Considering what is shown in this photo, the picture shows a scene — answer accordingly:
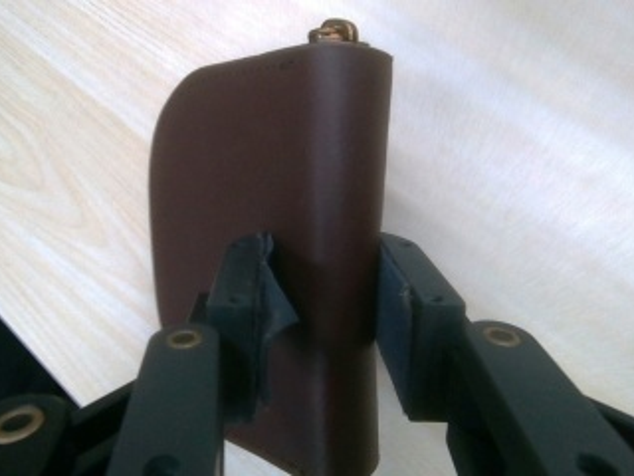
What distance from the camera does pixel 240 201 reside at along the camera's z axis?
0.366 ft

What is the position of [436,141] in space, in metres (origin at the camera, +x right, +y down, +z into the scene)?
(0.040, -0.033, 0.151)

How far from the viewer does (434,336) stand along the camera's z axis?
7.6 cm

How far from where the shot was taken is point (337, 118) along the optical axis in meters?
0.09

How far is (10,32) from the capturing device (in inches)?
7.77

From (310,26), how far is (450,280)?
4.20 inches

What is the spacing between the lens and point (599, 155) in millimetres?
140

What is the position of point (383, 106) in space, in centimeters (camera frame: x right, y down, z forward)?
(1.4, -2.7, 9.1)

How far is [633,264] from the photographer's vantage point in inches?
5.38

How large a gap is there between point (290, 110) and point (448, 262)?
0.275 ft

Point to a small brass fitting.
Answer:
(335, 32)

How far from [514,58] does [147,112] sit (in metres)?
0.14

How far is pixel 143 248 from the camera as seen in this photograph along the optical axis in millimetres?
175

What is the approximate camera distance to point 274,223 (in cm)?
9.7

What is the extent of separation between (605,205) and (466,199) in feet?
0.13

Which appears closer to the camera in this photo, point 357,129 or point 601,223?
point 357,129

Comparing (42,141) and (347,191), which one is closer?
(347,191)

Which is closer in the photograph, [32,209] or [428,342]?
[428,342]
